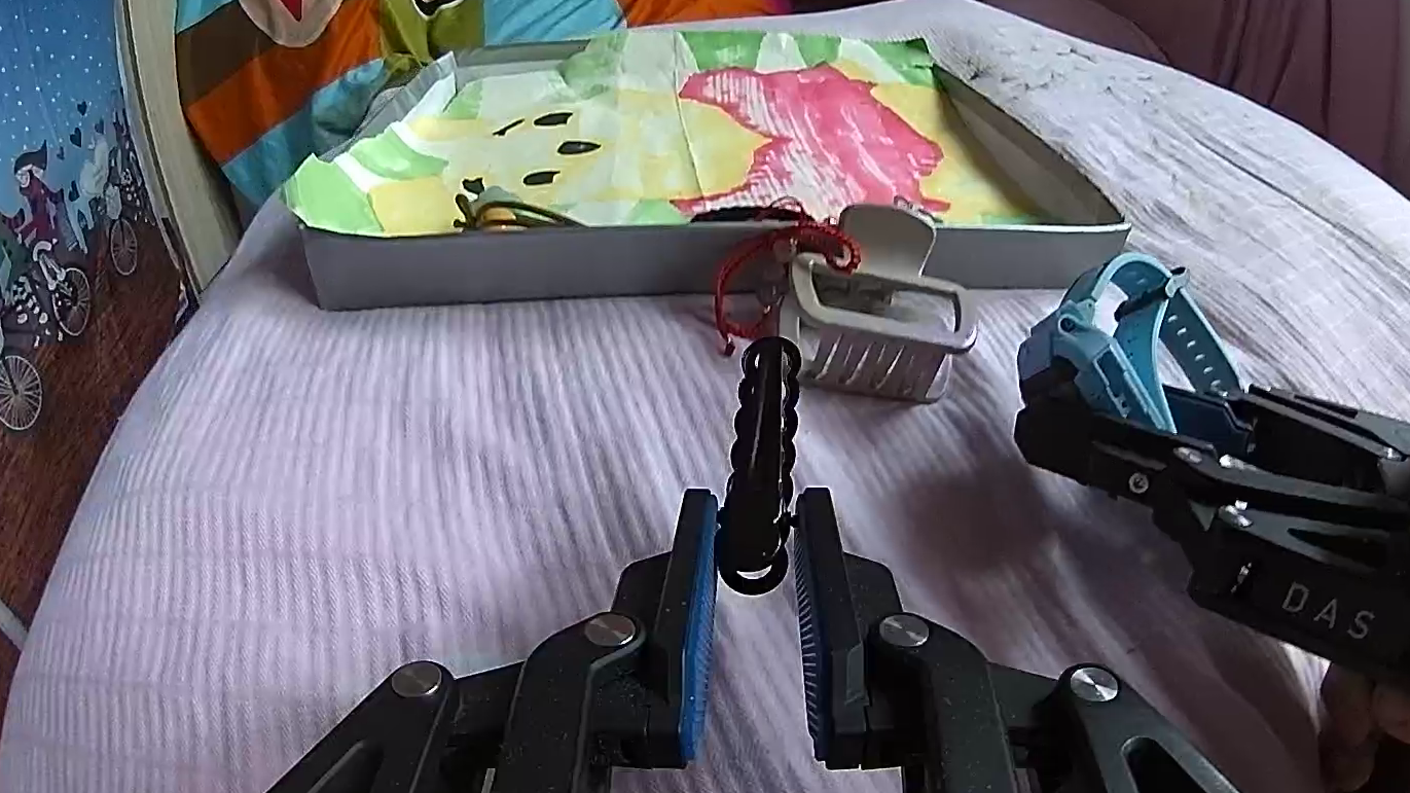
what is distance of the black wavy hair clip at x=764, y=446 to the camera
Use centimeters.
Approximately 12.2 centimeters.

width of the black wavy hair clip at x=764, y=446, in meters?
Approximately 0.012 meters.

